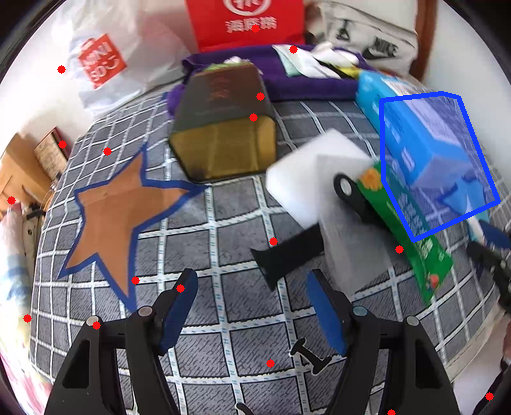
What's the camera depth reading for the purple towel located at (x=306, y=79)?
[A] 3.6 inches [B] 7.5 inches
[B]
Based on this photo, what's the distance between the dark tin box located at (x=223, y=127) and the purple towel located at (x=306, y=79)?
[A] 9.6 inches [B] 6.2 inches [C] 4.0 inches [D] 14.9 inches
[B]
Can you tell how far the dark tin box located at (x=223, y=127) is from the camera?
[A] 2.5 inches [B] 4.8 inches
[B]
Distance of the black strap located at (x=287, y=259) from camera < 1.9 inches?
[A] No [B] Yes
[A]
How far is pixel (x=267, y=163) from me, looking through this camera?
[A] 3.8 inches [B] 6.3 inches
[B]
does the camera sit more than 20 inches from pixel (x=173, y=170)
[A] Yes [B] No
[B]
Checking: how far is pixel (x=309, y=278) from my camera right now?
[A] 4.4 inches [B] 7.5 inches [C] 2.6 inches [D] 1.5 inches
[A]
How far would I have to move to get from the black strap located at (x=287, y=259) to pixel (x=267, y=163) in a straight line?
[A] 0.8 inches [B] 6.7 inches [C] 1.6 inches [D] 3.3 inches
[D]
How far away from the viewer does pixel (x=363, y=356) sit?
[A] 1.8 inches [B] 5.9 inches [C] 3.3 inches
[A]
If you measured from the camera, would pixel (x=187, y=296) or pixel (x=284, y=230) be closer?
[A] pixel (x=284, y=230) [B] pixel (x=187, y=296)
[B]
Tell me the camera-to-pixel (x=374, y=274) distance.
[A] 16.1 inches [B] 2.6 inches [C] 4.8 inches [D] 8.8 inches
[C]
